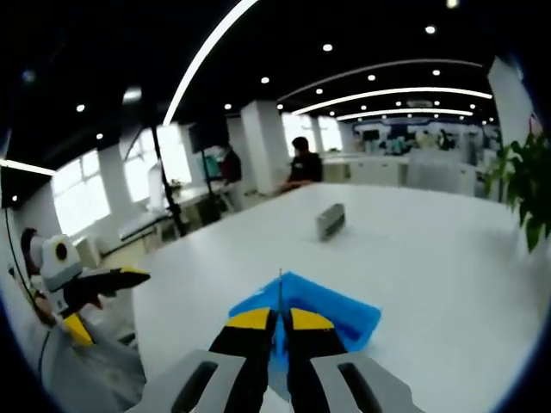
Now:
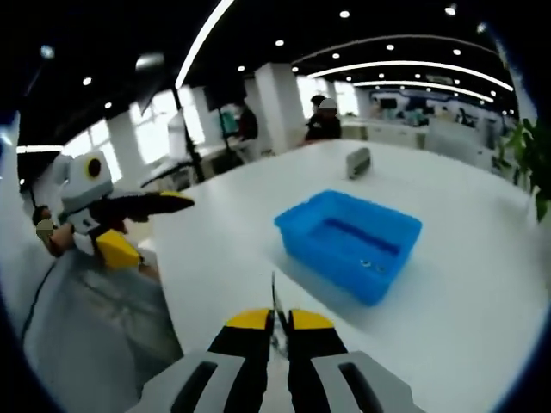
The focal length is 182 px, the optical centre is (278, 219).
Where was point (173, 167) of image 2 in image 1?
[152, 221]
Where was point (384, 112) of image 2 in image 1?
[366, 144]
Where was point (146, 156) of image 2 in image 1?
[134, 194]
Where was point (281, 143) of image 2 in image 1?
[266, 182]
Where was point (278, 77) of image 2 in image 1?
[264, 115]
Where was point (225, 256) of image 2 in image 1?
[193, 333]
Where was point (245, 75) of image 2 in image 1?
[231, 114]
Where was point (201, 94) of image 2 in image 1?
[186, 134]
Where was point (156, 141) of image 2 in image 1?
[143, 180]
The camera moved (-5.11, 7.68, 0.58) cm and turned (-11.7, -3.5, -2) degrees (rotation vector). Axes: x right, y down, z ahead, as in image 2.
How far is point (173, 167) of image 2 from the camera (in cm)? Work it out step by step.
In image 1: (152, 221)
Lens distortion: too large to triangulate
Depth by eye: about 67.7 cm
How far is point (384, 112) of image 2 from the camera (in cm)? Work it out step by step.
In image 1: (366, 144)
Lens distortion: too large to triangulate
Depth by eye: about 374.9 cm
